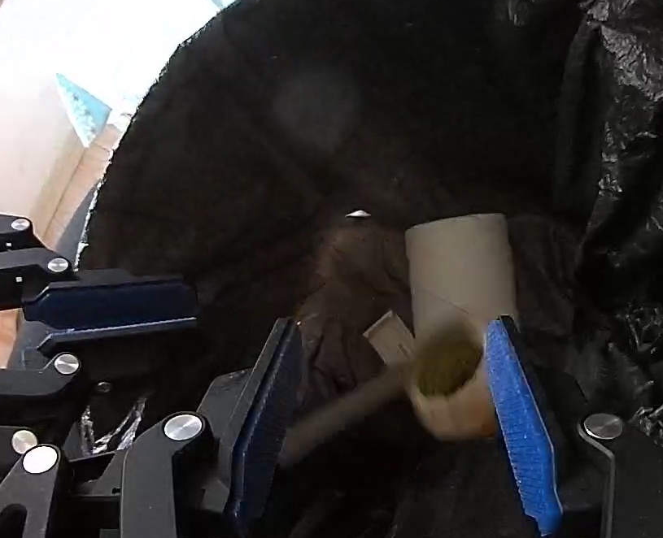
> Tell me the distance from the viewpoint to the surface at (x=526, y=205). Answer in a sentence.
From the viewpoint of this photo, the surface at (x=526, y=205) is 22.2 cm away.
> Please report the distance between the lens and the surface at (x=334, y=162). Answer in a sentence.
The surface at (x=334, y=162) is at a depth of 23.6 cm.
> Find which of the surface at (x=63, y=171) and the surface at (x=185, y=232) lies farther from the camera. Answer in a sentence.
Comparing the surface at (x=63, y=171) with the surface at (x=185, y=232), the object at greater depth is the surface at (x=63, y=171).
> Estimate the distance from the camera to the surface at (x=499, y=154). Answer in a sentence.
The scene depth at the surface at (x=499, y=154) is 20.1 cm.
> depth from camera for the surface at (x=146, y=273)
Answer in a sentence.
The camera sees the surface at (x=146, y=273) at a depth of 21.6 cm.
